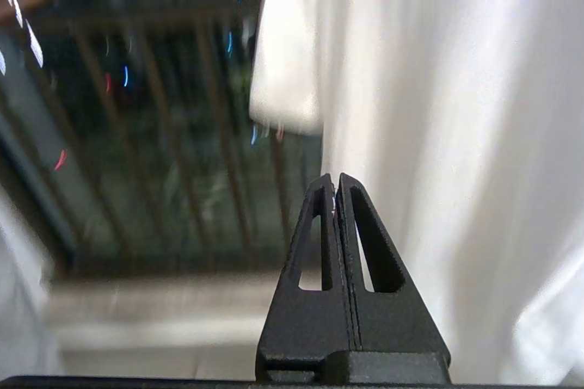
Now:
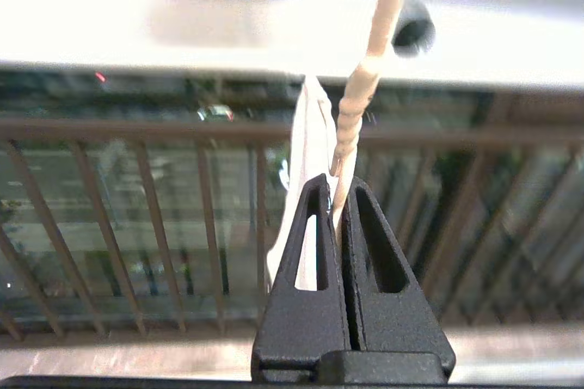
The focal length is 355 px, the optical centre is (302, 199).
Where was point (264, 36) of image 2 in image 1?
out of view
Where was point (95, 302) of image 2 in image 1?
[167, 236]
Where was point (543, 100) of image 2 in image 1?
out of view
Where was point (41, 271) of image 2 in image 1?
[118, 201]
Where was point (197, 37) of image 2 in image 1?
out of view
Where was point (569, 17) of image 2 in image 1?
out of view
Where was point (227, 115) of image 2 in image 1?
out of view
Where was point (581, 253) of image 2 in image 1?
out of view
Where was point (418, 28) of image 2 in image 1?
out of view
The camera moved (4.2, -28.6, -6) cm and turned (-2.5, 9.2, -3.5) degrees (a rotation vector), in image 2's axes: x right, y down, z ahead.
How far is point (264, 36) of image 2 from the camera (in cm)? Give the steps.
Match in image 1: out of view, so can't triangulate
Estimated depth ≈ 67.7 cm
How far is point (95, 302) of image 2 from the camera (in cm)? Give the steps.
Match in image 1: (167, 236)
Lens distortion: small
Corrected for the turn = (167, 236) rotated by (2.5, -9.2, 3.5) degrees = (96, 212)
Parallax in y = 212 - 302 = -90 px
Pixels from centre = 212 - 199 = 13 px
Depth = (focal length × move down - pixels from centre × move ahead) / parallax = (355 × (-28.6) - 13 × (-6)) / (-90) = (-10153 - (-78)) / (-90) = -10075 / (-90) = 111.9 cm
